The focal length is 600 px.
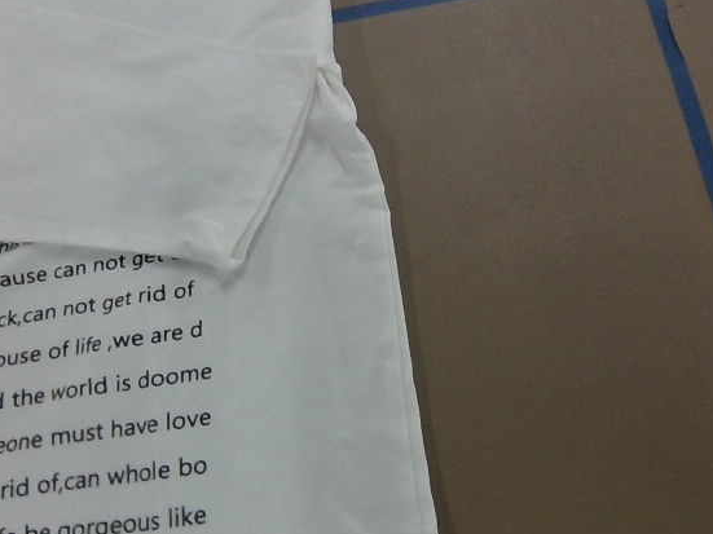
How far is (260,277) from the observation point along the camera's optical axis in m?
0.31

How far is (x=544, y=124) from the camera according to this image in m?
0.32

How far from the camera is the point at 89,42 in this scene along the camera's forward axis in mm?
379

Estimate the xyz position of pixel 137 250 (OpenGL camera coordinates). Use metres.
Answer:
(-0.118, 0.009, -0.326)

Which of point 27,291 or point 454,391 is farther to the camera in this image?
point 27,291

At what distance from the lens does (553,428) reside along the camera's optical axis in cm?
27.9

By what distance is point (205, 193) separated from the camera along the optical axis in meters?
0.33

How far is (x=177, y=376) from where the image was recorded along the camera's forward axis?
303mm

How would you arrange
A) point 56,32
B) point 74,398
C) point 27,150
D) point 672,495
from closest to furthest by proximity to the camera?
point 672,495, point 74,398, point 27,150, point 56,32

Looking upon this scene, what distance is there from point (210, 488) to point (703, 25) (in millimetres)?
355

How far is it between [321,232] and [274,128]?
0.07 meters

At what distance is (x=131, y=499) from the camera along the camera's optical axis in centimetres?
29.0

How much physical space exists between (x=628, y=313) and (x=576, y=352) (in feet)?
0.10

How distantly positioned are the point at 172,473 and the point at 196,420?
2.6 cm

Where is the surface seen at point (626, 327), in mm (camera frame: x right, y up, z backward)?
(130, -29, -286)

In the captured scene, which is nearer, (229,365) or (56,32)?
(229,365)

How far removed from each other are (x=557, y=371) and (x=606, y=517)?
2.61 inches

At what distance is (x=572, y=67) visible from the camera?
0.33 m

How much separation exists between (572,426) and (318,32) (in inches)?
9.96

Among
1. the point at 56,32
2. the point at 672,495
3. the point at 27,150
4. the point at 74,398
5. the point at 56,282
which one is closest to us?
the point at 672,495

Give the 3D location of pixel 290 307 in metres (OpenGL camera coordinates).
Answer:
(-0.034, -0.020, -0.308)

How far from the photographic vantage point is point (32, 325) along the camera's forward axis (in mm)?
325

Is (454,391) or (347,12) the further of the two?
(347,12)
